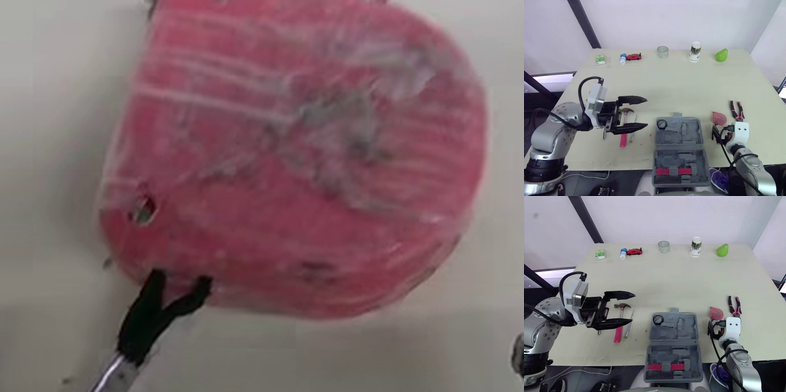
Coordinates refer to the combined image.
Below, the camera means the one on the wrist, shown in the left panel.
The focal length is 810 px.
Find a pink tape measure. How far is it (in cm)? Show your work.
Location: (298, 151)
Edge pixels: (118, 127), (480, 176)
Size in the image = sqrt((480 - 118)^2 + (176 - 127)^2) = 365 px
Real size: about 5.4 cm
Distance = focal length * real size / size in the image = 810 * 5.4 / 365 = 12.0 cm
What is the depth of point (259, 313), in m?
0.124
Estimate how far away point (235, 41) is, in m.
0.130
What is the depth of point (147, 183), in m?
0.119
